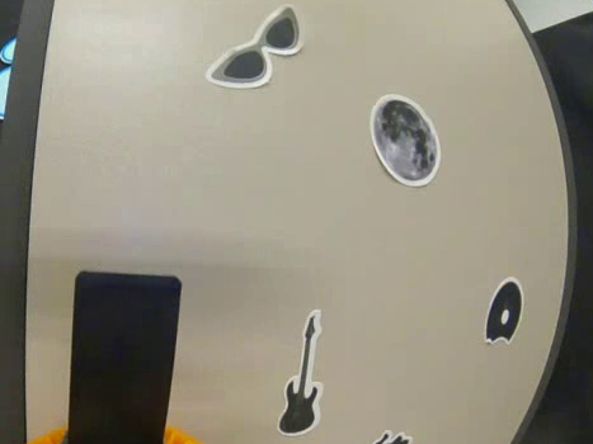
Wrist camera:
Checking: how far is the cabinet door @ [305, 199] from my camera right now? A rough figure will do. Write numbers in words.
seventeen centimetres

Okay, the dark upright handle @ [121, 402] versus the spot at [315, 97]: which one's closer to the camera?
the dark upright handle @ [121, 402]

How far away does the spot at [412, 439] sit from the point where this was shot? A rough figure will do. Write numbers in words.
twenty-one centimetres

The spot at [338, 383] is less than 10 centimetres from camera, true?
no

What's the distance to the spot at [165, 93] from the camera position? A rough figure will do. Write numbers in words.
fifteen centimetres

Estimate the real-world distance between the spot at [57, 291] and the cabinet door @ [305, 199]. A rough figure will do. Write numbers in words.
ten centimetres

